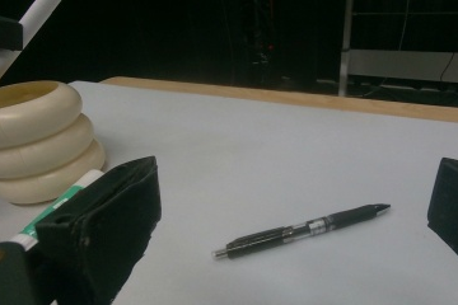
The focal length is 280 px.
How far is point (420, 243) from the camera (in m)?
0.206
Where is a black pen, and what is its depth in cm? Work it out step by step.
Pixel: (302, 230)
Edges: (214, 254), (389, 205)
Span in pixels = sqrt((389 - 214)**2 + (254 - 205)**2) = 182 px
Actual span ~ 14.6 cm
Depth = focal length * actual span / span in pixels = 280 * 14.6 / 182 = 22.5 cm
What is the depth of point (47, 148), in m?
0.252
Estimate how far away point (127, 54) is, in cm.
149.7
